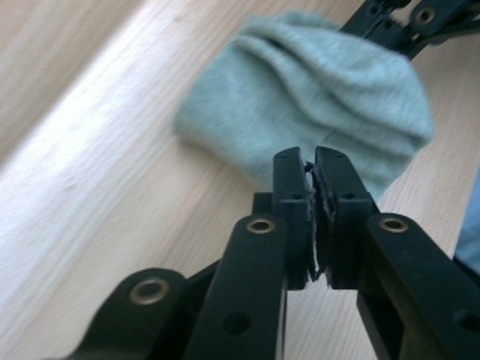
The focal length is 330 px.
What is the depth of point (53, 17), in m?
0.127
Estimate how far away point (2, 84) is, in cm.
11.7
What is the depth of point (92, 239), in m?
0.113
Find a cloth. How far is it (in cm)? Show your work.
Pixel: (302, 86)
Opposite edges: (222, 52), (405, 166)
Apparent span = √((405 − 222)² + (166 − 52)²) = 216 px
Real span ≈ 7.7 cm
Depth = focal length × real span ÷ apparent span = 330 × 7.7 ÷ 216 = 11.8 cm
